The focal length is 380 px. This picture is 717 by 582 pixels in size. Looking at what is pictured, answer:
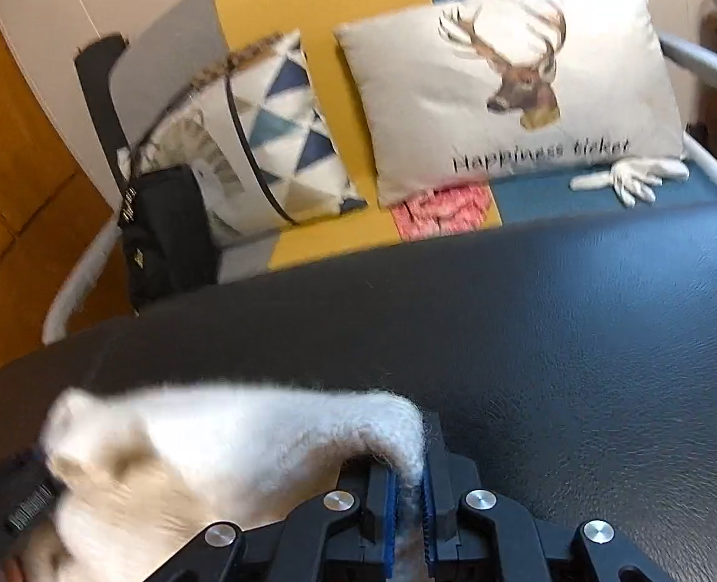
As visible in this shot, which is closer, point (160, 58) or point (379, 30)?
point (379, 30)

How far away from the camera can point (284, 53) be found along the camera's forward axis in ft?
1.669

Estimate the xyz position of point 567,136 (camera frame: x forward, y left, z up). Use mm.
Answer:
(447, -283, 225)

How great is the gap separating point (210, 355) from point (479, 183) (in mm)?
452

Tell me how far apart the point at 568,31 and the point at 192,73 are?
2.197 ft

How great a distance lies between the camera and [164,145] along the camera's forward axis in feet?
2.057

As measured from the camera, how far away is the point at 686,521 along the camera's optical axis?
0.251 feet

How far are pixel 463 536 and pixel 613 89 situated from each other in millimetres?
574

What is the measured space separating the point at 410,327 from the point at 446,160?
398mm

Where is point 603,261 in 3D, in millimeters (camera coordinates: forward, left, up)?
(164, -122, 17)

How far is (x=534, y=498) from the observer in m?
0.111

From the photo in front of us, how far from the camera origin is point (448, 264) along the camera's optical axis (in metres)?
0.206

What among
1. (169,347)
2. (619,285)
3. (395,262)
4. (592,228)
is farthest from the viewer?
(169,347)

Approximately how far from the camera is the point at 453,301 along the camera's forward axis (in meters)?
0.188

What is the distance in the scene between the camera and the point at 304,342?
21.4 cm

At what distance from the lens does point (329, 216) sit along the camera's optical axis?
2.109ft

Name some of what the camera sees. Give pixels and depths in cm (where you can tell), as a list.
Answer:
- black table (690,348): 11.6 cm
- white glove (634,177): 42.3 cm
- sweater (223,448)

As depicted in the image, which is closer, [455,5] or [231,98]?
[455,5]
